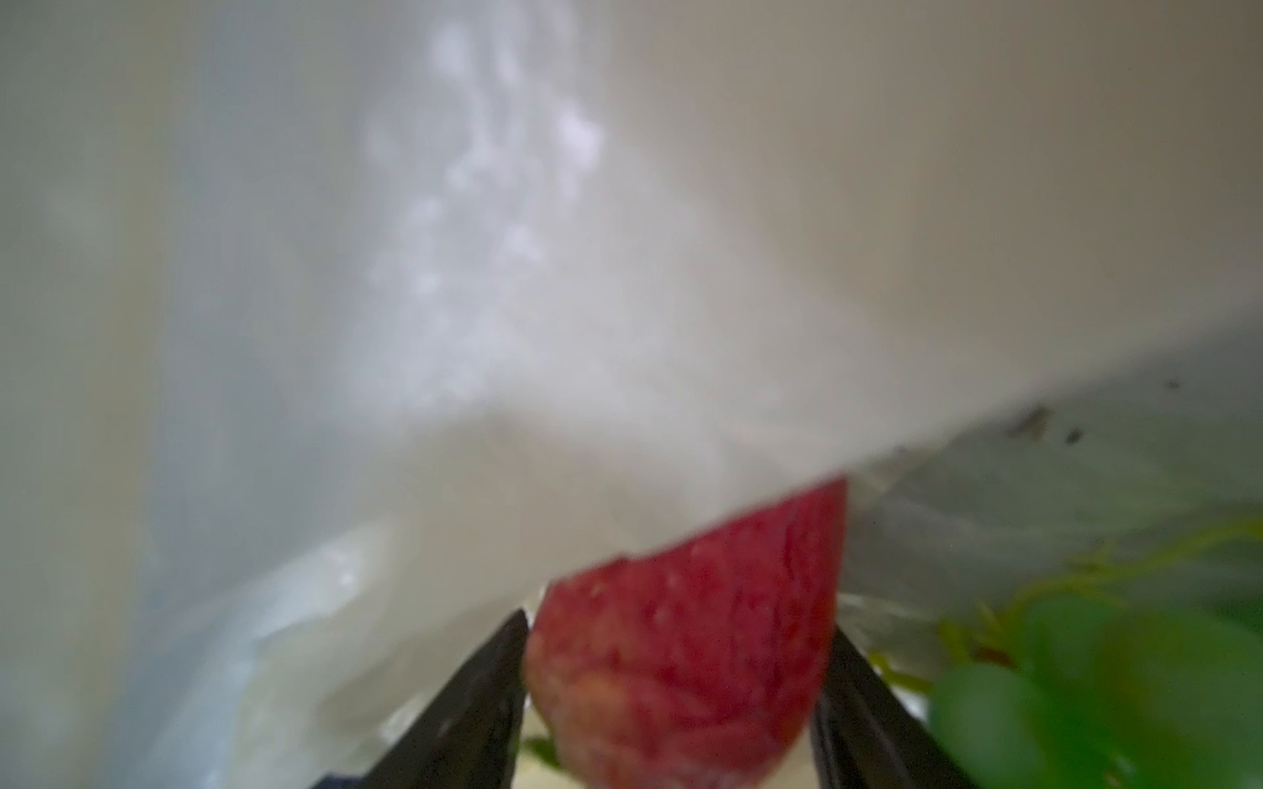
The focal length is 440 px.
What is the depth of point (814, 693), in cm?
7.3
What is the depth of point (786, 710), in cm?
6.9
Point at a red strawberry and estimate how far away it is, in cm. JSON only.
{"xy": [725, 650], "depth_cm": 6.8}
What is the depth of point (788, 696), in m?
0.07
